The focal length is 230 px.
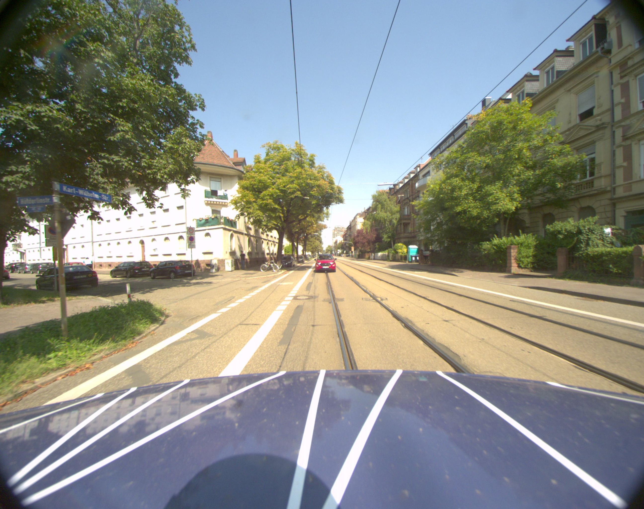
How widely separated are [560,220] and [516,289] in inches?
431

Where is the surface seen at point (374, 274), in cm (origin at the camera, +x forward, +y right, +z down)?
(1856, 424, 142)

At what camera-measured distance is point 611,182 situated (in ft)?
44.0

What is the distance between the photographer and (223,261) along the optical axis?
65.2ft

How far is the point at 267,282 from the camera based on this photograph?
14850mm

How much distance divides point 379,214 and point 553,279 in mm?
30981

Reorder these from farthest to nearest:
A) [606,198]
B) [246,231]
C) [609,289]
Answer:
[246,231], [606,198], [609,289]

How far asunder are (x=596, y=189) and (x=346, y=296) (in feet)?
58.1

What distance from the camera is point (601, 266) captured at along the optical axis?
930 cm

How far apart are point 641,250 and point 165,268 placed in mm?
26831

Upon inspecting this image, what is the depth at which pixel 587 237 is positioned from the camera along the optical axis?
9904 millimetres

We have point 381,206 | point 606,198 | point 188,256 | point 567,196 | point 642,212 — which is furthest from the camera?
point 381,206

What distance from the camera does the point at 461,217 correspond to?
16911 millimetres

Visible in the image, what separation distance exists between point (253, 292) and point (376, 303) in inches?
230

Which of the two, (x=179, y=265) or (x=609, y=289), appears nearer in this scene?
(x=609, y=289)

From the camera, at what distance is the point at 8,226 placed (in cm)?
750

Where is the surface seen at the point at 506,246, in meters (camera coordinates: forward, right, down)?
(13.96, 11.32, -0.66)

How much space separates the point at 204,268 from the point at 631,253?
26028mm

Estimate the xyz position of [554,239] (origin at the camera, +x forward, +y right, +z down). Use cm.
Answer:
(1057, 1080, -83)

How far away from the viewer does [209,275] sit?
18590 mm

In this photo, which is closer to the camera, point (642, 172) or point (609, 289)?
point (609, 289)

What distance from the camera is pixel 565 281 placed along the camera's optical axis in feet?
34.3
